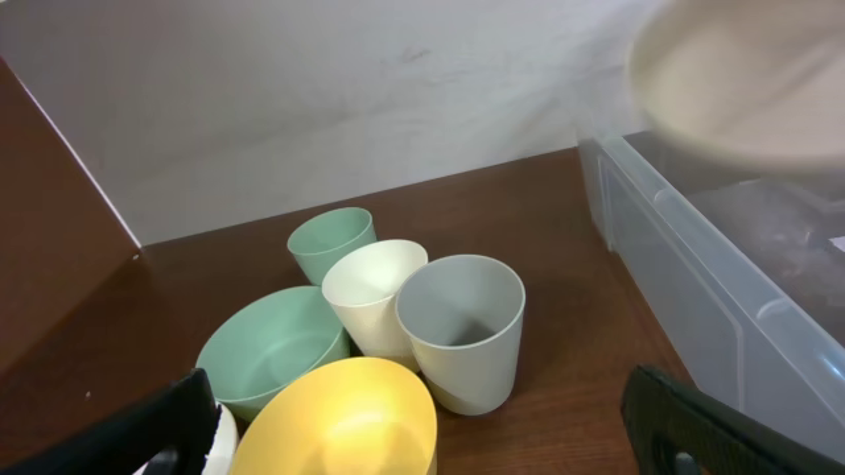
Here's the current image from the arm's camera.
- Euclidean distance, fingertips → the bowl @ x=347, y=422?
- 9 in
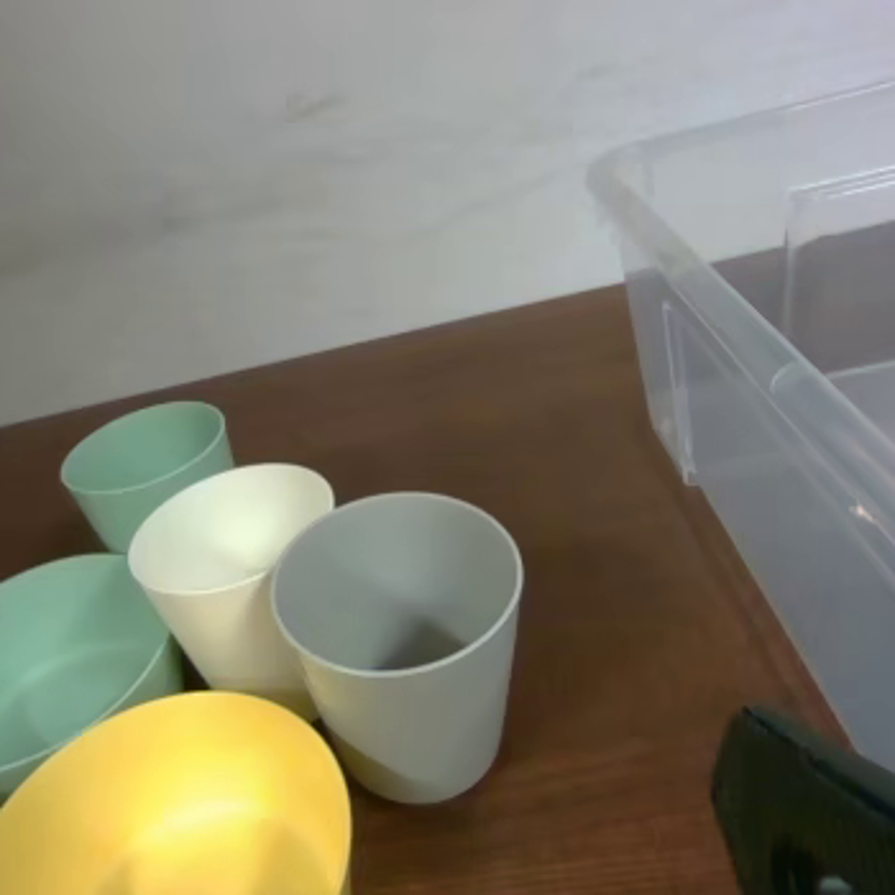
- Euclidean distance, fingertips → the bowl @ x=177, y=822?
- 9 in
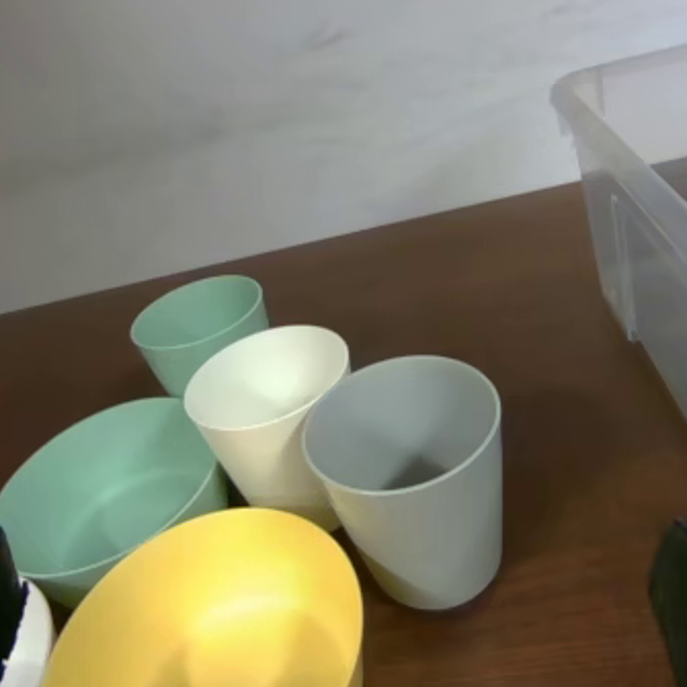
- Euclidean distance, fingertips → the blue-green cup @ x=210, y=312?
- 13 in
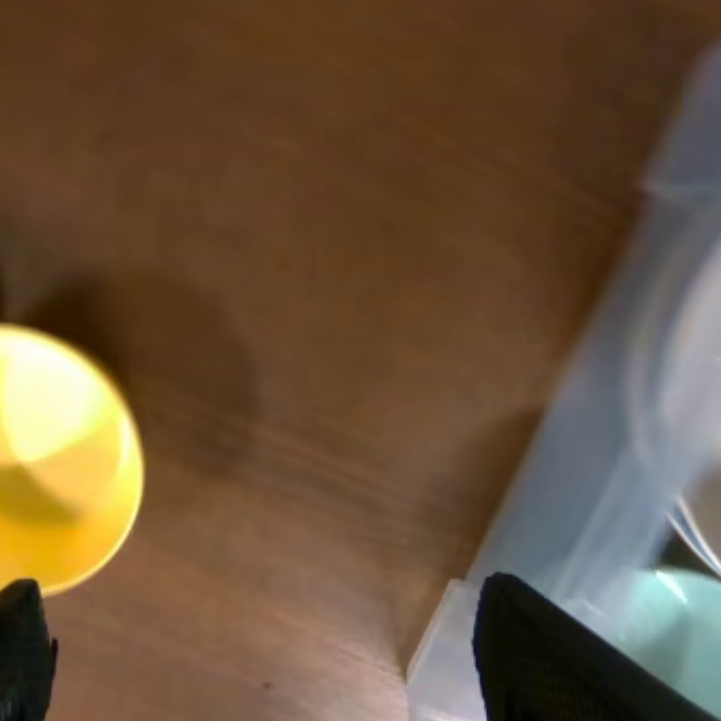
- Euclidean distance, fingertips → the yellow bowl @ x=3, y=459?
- 11 in
